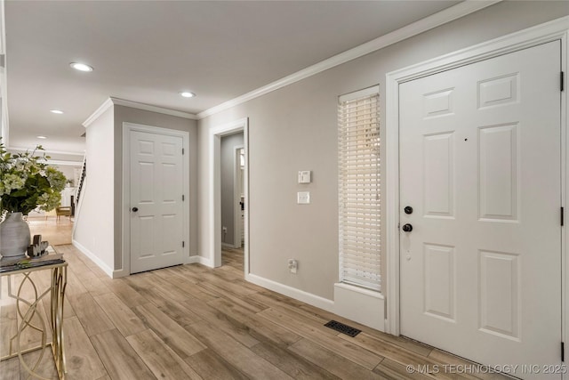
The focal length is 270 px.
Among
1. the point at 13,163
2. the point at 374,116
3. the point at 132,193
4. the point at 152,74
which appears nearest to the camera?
the point at 13,163

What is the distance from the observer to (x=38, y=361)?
70.2 inches

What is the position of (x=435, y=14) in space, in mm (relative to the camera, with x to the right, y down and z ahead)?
(1095, -1272, 1985)

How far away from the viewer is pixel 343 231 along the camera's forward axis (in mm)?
2641

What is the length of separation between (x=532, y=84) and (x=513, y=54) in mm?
234

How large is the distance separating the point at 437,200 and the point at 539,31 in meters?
1.17

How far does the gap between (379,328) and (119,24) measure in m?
3.20

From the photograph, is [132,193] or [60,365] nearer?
[60,365]

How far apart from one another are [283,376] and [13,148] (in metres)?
10.7

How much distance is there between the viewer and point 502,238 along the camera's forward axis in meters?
1.78

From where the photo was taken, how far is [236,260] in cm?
479

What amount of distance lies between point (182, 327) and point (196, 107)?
3112mm

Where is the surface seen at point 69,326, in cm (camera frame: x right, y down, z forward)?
(-191, 121, 243)

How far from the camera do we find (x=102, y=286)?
3469mm

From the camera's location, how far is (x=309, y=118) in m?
2.90

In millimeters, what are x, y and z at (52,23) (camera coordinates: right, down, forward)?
(-1748, -1255, 2062)

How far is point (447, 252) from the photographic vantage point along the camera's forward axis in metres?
2.01

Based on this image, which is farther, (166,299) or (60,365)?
(166,299)

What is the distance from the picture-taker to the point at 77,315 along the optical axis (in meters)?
2.65

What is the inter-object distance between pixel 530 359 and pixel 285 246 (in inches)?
84.4

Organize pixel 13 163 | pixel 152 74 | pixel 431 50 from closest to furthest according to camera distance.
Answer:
pixel 13 163 < pixel 431 50 < pixel 152 74

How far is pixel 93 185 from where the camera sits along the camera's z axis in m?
4.66

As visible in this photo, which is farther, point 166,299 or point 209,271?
point 209,271
